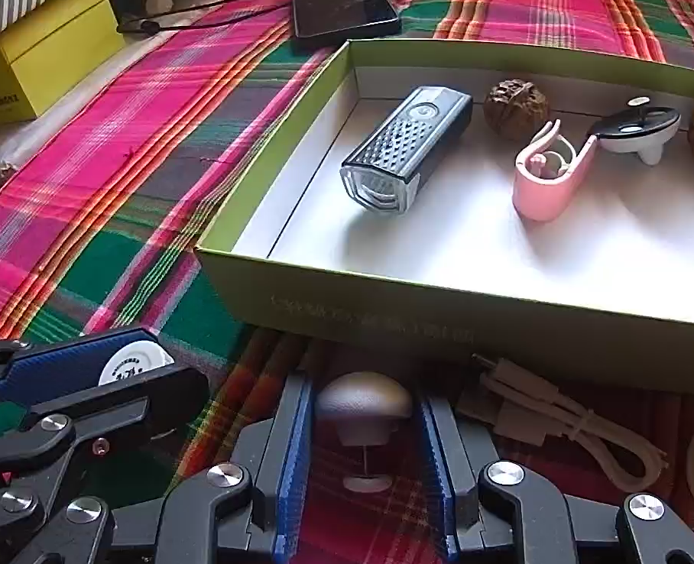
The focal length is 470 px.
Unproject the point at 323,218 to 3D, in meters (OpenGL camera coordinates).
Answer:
(-0.009, 0.025, -0.184)

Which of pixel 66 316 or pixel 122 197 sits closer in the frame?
pixel 66 316

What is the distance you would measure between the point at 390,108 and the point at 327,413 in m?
0.168

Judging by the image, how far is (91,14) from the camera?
36.8cm

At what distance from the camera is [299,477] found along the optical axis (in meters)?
0.089

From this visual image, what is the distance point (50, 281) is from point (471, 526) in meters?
0.214

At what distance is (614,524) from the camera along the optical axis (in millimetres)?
65

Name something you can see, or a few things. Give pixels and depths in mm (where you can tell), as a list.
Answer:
- coiled white cable (575, 419)
- bike light (406, 147): 167 mm
- green-walled box (515, 323): 109 mm
- phone (343, 5): 324 mm

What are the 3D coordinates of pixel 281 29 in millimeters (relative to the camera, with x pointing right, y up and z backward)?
(-54, 203, -338)

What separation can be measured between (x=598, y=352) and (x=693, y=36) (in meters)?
0.332

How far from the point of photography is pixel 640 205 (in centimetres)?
15.9

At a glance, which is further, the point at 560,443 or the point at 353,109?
the point at 353,109

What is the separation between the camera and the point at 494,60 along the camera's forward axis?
0.197 meters

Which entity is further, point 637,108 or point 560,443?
point 637,108

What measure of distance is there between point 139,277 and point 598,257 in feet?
0.594

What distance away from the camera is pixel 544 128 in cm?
17.2

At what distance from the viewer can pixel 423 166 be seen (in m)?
0.165

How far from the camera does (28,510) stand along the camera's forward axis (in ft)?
0.218
